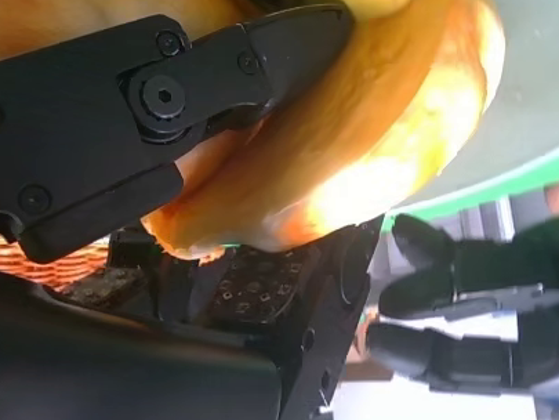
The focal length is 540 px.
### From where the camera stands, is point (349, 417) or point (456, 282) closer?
Point (456, 282).

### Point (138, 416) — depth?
~6.2 centimetres.

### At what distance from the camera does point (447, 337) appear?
~26.4 centimetres.

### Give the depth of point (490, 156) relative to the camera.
~17.6 centimetres.

